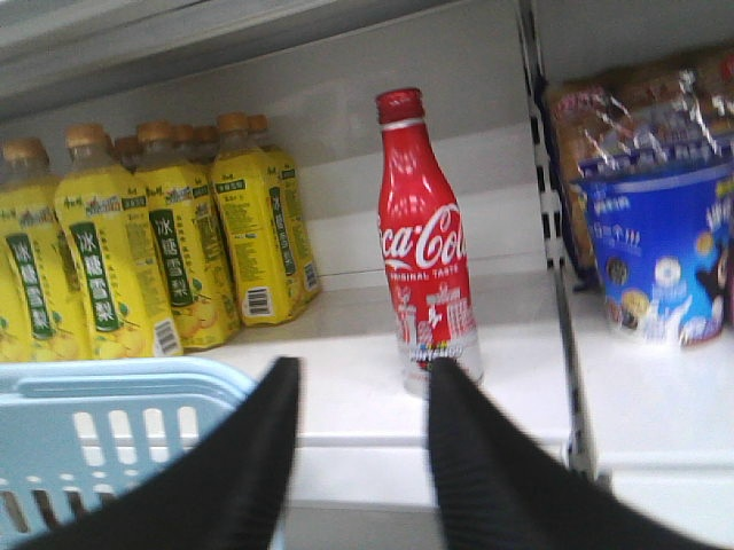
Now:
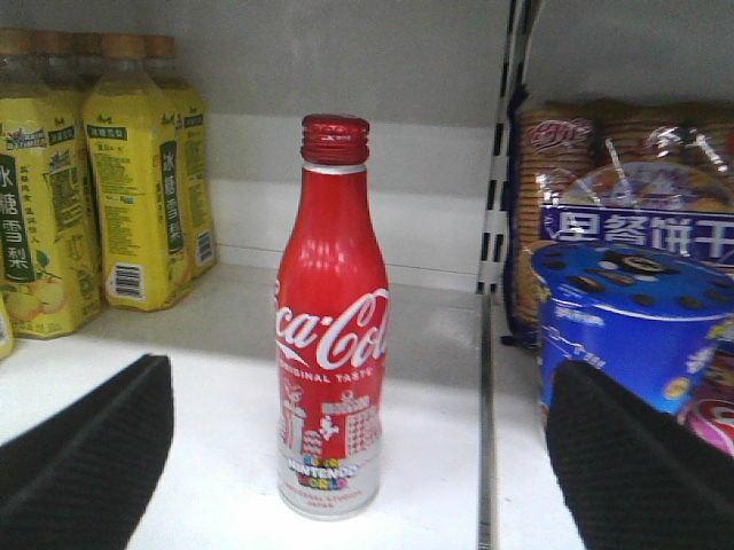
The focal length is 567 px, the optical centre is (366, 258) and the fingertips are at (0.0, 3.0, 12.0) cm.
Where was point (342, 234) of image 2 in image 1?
[416, 166]
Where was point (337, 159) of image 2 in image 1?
[403, 115]
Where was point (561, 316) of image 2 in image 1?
[599, 212]
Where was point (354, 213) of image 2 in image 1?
[423, 151]
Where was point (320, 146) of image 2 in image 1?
[390, 109]
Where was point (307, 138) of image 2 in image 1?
[381, 108]
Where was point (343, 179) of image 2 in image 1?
[410, 129]
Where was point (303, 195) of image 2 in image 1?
[383, 149]
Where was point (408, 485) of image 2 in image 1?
[508, 373]
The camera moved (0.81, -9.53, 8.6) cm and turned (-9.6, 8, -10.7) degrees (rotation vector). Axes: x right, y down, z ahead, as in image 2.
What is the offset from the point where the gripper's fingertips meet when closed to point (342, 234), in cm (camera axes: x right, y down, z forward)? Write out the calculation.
Same point in image 1: (416, 166)
Lens distortion: small
With the camera's turn undone = (416, 166) rotated by (9.6, -8, 10.7) degrees = (363, 70)
Shift in y = 70 - 234 = -164 px
Pixels from centre = 70 - 258 = -188 px
Depth = (focal length · move down - pixels from centre · move ahead) / shift = (567 · (-9.53) - (-188) · 8.6) / (-164) = (-5403.51 - (-1616.8)) / (-164) = -3786.71 / (-164) = 23.1 cm
Right of the camera = (x - centre x) · depth / focal length = (342 - 366) · 23.1 / 567 = -1.0 cm
Down from the camera = (y - centre y) · depth / focal length = (234 - 258) · 23.1 / 567 = -1.0 cm
Offset = (right, down, depth) - fingertips = (-1.0, -1.0, 23.1) - (0.0, 3.0, 12.0) = (-1.0, -4.0, 11.1) cm
Between the fingers? no
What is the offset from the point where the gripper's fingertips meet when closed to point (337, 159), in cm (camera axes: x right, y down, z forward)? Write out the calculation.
Same point in image 1: (403, 115)
Lens distortion: small
With the camera's turn undone = (403, 115) rotated by (9.6, -8, 10.7) degrees = (360, 12)
Shift in y = 12 - 159 = -147 px
Pixels from centre = 12 - 258 = -246 px
Depth = (focal length · move down - pixels from centre · move ahead) / shift = (567 · (-9.53) - (-246) · 8.6) / (-147) = (-5403.51 - (-2115.6)) / (-147) = -3287.91 / (-147) = 22.4 cm
Right of the camera = (x - centre x) · depth / focal length = (337 - 366) · 22.4 / 567 = -1.1 cm
Down from the camera = (y - centre y) · depth / focal length = (159 - 258) · 22.4 / 567 = -3.9 cm
Offset = (right, down, depth) - fingertips = (-1.1, -3.9, 22.4) - (0.0, 3.0, 12.0) = (-1.1, -6.9, 10.4) cm
Between the fingers? no
